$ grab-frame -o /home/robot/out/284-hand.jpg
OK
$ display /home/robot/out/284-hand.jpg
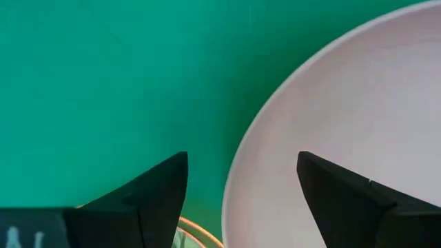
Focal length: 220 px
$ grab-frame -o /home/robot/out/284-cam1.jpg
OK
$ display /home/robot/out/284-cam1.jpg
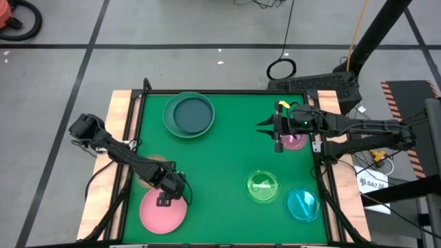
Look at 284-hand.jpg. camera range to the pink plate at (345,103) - 12.1 centimeters
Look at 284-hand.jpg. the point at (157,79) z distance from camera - 11.8 centimeters
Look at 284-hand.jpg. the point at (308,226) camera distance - 13.8 centimeters
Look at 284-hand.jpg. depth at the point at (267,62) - 11.8 centimeters
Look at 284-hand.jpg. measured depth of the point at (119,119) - 12.2 centimeters
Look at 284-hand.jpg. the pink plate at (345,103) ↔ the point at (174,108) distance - 9.4 centimeters
